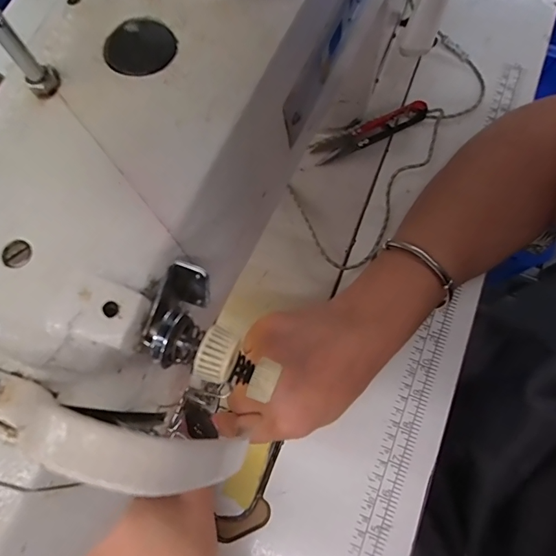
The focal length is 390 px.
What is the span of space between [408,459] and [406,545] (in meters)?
0.057

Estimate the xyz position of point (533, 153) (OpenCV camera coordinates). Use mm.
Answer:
(178, -86, 280)

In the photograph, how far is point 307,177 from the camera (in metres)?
0.360

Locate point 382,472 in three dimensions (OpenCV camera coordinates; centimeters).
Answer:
(7.8, 14.4, 28.7)

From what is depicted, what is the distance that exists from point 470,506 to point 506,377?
128 mm

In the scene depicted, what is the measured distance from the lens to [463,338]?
316 millimetres

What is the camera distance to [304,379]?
24.1cm

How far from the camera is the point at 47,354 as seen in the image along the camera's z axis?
9.6 centimetres

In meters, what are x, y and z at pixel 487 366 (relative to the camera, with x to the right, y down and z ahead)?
(0.219, 0.092, 0.410)

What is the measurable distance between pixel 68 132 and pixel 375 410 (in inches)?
10.71

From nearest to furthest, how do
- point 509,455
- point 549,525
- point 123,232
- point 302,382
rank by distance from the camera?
point 123,232
point 302,382
point 549,525
point 509,455

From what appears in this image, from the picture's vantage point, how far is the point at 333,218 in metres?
0.349

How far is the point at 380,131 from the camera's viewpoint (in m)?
0.364

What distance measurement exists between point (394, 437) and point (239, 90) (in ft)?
0.871

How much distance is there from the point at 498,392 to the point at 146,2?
420mm

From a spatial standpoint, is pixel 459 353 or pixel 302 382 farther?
pixel 459 353

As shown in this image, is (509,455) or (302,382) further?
(509,455)

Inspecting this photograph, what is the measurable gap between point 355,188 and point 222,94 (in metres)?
0.246

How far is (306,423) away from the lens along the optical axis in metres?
0.239

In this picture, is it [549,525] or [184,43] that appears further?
[549,525]

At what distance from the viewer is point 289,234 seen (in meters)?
0.346

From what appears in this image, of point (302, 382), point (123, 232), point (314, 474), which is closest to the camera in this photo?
point (123, 232)

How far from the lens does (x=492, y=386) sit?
394 mm
